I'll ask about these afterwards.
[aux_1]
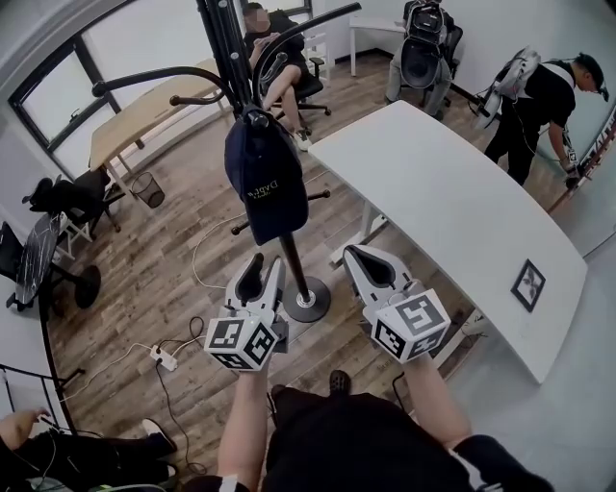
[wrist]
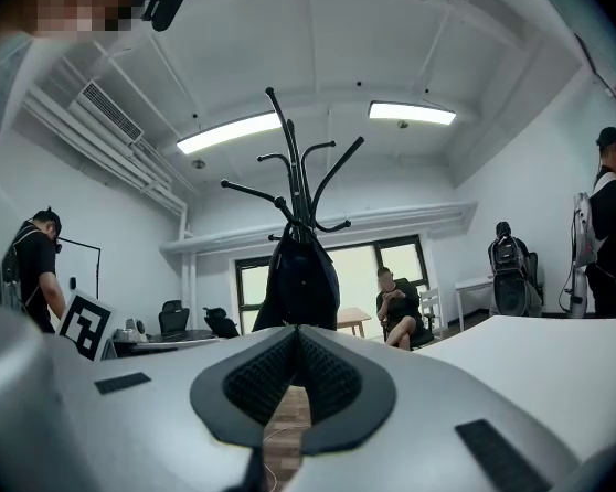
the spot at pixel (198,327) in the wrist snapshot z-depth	244 centimeters.
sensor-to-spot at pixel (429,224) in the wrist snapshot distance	269 centimeters.
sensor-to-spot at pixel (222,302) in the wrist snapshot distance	260 centimeters.
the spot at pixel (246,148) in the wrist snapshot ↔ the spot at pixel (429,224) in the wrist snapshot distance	343 centimeters.
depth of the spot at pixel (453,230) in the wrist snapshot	262 centimeters.
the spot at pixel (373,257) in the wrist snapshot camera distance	290 centimeters.
